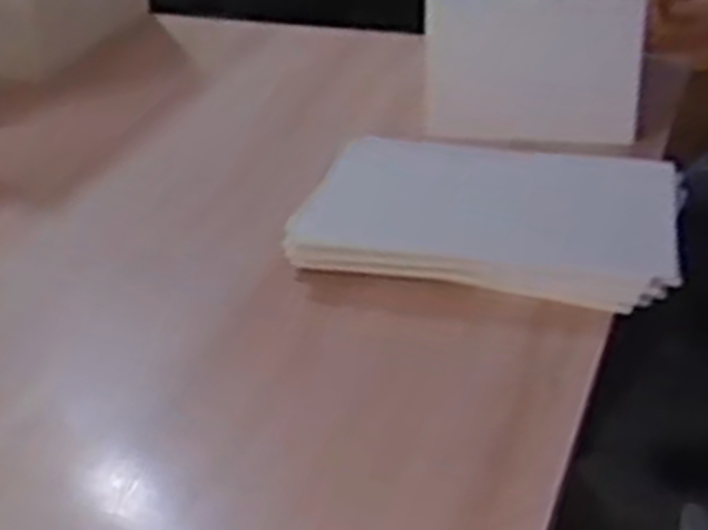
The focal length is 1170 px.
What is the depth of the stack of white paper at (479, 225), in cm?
120.8
